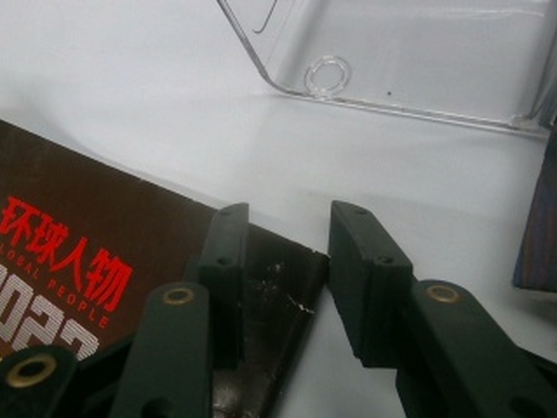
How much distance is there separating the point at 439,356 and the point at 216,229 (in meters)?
0.051

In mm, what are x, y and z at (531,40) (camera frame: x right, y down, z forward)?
(70, -47, 109)

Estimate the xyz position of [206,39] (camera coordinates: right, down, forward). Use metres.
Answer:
(-0.030, -0.070, 0.154)

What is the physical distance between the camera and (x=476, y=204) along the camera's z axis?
4.03 inches

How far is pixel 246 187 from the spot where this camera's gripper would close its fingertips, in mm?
25

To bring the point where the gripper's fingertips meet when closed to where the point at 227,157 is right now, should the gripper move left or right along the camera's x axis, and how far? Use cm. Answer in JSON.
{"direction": "left", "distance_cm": 2.0}

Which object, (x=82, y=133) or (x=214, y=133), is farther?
(x=82, y=133)

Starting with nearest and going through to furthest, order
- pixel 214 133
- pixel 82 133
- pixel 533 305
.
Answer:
pixel 533 305 < pixel 214 133 < pixel 82 133

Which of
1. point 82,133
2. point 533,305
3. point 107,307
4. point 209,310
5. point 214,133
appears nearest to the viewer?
point 209,310

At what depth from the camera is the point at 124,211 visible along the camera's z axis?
4.97 inches

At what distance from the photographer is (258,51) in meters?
0.117

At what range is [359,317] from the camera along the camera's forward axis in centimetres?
7.4

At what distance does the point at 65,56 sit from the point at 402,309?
7.80 inches

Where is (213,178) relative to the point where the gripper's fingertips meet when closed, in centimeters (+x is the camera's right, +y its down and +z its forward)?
(-2.5, -1.8, 2.1)

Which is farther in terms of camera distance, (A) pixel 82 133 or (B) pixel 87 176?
(A) pixel 82 133

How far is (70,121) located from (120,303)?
100 millimetres

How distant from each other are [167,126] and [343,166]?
2.85 inches

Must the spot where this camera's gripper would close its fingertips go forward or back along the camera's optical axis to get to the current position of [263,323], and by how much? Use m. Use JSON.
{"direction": "back", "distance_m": 0.019}

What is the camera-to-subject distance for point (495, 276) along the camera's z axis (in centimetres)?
9.6

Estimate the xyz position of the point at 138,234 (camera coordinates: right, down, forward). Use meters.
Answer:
(-0.046, 0.008, 0.120)

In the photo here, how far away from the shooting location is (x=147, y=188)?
124mm

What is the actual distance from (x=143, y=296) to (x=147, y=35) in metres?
0.121

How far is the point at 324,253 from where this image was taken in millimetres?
96

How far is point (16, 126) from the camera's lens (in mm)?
168

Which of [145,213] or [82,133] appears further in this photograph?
[82,133]

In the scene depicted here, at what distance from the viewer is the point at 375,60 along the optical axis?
0.124 m

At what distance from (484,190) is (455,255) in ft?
0.062
